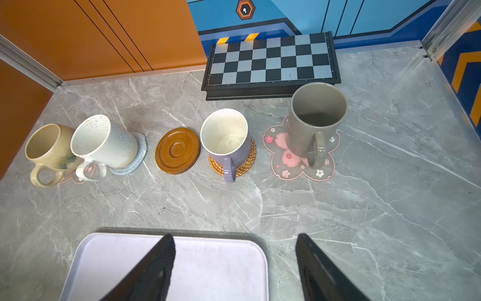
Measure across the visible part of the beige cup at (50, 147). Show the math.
True span ≈ 12.7 cm
Endpoints: (44, 125), (60, 180)
Span in the image = sqrt((60 - 44)^2 + (180 - 125)^2) = 57 px
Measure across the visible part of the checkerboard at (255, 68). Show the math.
True span ≈ 31.3 cm
Endpoints: (205, 74), (336, 60)
Span in the image = sqrt((336 - 205)^2 + (74 - 60)^2) = 132 px
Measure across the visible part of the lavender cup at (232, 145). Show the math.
True span ≈ 10.7 cm
Endpoints: (212, 113), (243, 163)
Span in the image = sqrt((243 - 212)^2 + (163 - 113)^2) = 59 px
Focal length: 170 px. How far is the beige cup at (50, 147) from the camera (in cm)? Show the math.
Depth = focal length * true span / span in the image = 170 * 12.7 / 57 = 37.9 cm
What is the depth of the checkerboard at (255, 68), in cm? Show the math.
Depth = focal length * true span / span in the image = 170 * 31.3 / 132 = 40.3 cm
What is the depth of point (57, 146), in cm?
36.7
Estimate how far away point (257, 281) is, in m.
0.275
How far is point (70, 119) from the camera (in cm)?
53.0
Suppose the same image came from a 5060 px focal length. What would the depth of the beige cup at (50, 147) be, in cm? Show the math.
Depth = focal length * true span / span in the image = 5060 * 12.7 / 57 = 1127.4 cm
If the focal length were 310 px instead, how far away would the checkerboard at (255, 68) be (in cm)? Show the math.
Depth = focal length * true span / span in the image = 310 * 31.3 / 132 = 73.5 cm
